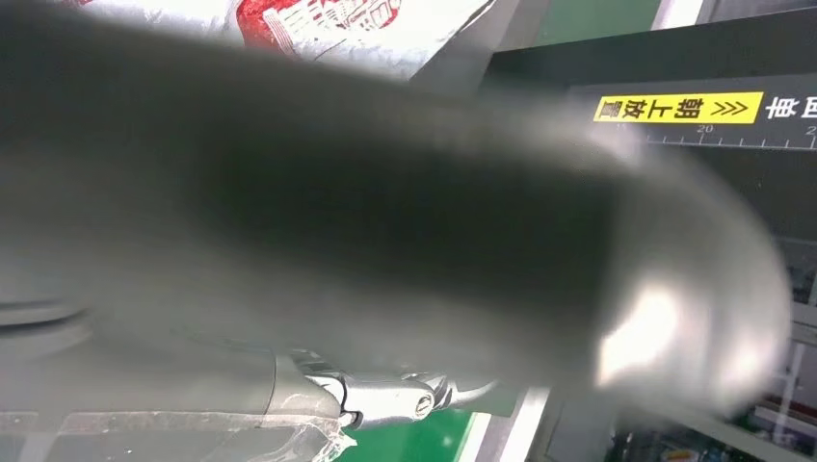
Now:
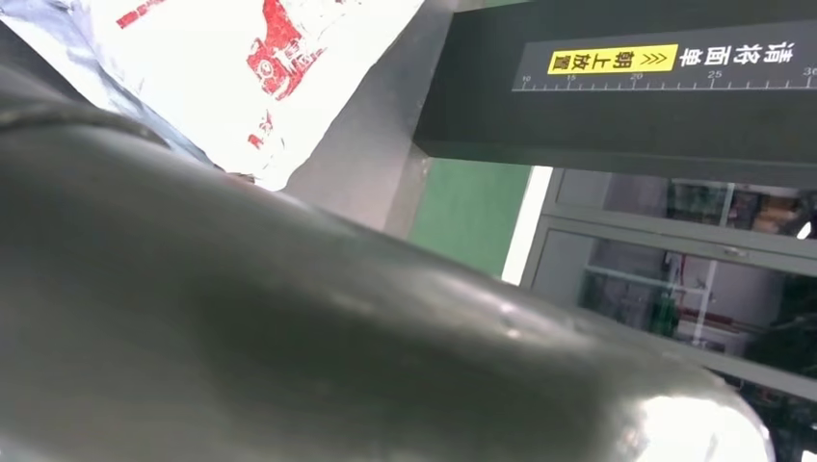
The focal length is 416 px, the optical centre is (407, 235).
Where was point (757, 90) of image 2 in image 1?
out of view
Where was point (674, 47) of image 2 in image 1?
[758, 95]
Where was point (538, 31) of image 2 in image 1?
[585, 73]
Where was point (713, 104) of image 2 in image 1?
[814, 168]
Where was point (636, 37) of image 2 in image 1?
[704, 82]
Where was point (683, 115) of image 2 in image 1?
[768, 181]
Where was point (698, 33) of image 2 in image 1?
[793, 79]
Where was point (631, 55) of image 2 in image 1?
[699, 103]
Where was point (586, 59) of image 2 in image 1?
[641, 106]
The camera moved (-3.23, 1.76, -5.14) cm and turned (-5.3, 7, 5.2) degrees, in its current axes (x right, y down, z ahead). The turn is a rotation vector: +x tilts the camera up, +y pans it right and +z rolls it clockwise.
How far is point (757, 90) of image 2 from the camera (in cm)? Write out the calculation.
In image 1: out of view, so can't triangulate
Depth by eye ~ 28.4 cm
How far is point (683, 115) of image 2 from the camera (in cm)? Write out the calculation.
In image 1: (768, 181)
Lens distortion: small
With the camera's turn undone = (768, 181) rotated by (5.3, -7, -5.2) degrees = (685, 120)
Shift in y = 120 - 115 = 5 px, too small to triangulate
Depth by eye ~ 30.3 cm
